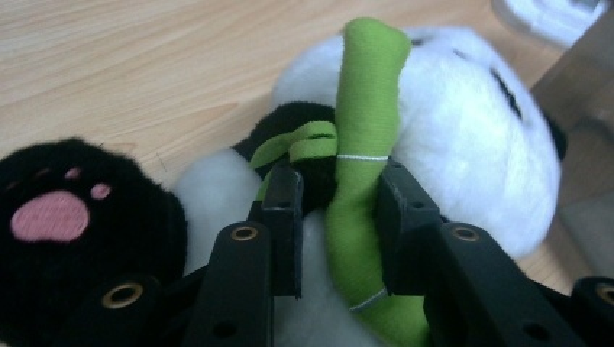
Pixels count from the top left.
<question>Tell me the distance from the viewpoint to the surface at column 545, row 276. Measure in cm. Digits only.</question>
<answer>20</answer>
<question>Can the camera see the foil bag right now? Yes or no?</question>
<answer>No</answer>
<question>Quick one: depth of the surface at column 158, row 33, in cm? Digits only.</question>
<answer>24</answer>
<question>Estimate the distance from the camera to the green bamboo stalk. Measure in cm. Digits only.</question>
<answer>9</answer>
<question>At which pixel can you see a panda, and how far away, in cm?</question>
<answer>column 464, row 145, 13 cm</answer>
